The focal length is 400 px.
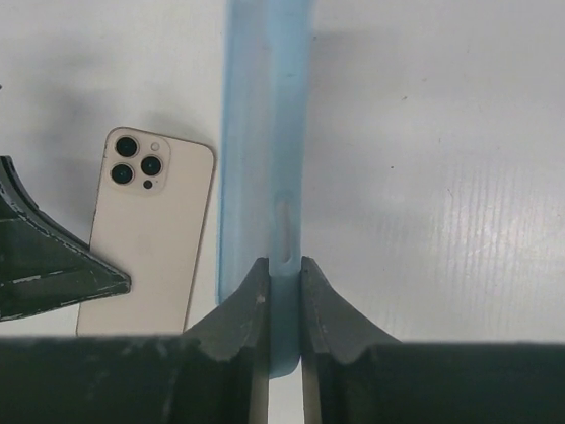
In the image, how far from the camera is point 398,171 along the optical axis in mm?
260

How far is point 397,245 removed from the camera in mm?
261

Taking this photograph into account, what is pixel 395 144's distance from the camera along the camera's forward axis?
0.856ft

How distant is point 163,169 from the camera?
0.962 feet

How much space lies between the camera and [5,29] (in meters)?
0.370

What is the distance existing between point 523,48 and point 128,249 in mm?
292

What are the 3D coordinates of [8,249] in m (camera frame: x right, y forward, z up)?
(-0.166, 0.241, -0.023)

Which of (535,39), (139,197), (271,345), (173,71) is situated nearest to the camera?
(271,345)

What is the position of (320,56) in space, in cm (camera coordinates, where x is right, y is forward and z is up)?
(2.6, 27.6, 10.8)

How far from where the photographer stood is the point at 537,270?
234 millimetres

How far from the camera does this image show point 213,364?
0.040 m

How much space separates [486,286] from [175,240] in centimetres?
21.9

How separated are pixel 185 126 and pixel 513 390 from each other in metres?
0.307

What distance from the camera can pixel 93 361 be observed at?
3.3 centimetres

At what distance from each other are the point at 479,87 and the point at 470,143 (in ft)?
0.114

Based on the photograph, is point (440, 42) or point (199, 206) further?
point (199, 206)

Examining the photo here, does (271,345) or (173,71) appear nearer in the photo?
(271,345)

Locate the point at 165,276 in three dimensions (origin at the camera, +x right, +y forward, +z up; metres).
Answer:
(-0.090, 0.306, -0.050)

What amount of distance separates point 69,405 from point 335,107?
0.263 meters

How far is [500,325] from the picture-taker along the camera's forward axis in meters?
0.241

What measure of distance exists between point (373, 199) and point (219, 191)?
0.380 ft

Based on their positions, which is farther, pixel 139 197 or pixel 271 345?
pixel 139 197

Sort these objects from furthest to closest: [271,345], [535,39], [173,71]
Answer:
[173,71] → [535,39] → [271,345]
